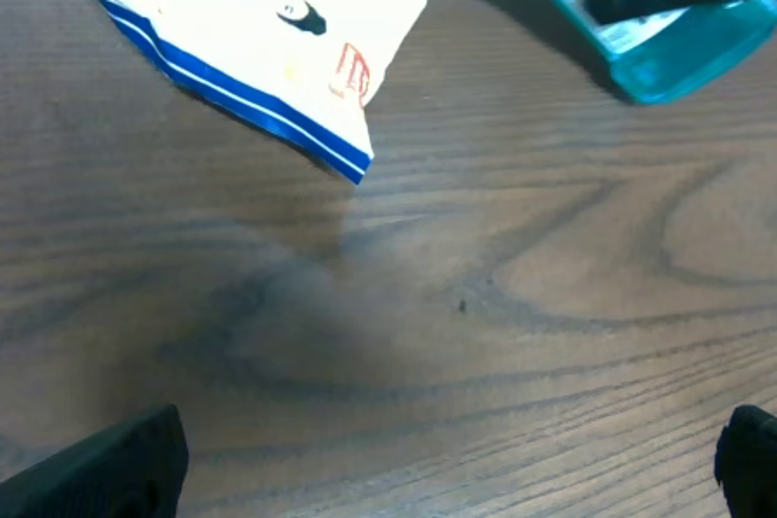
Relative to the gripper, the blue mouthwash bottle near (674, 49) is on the right.
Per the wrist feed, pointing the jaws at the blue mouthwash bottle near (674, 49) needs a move up.
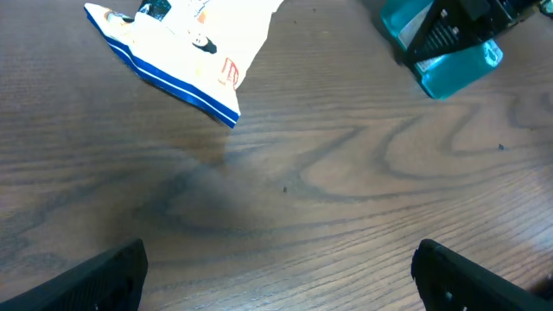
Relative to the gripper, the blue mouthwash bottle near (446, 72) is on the right.
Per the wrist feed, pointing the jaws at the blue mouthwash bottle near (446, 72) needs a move up.
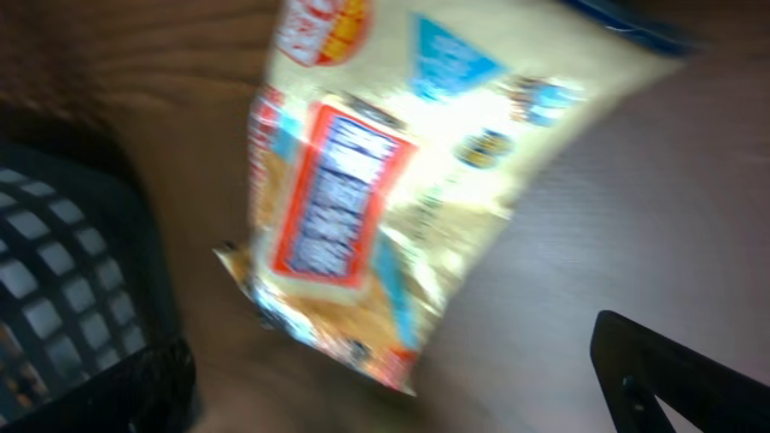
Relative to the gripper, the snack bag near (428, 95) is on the right.
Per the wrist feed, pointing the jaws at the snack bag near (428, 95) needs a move up.
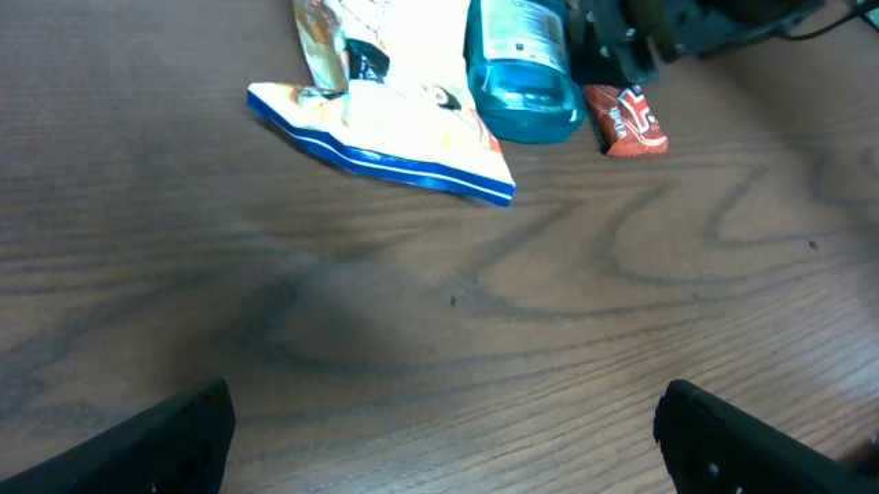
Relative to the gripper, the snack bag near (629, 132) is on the right.
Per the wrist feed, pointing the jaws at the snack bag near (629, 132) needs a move up.
